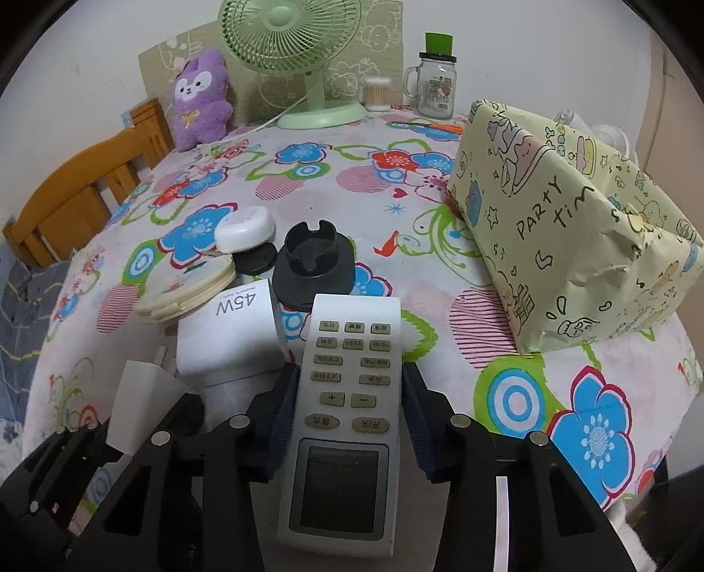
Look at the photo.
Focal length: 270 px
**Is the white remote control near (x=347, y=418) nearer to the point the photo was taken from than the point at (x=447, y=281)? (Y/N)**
Y

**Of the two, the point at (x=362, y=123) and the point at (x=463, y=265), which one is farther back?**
The point at (x=362, y=123)

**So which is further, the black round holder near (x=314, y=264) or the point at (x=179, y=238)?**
The point at (x=179, y=238)

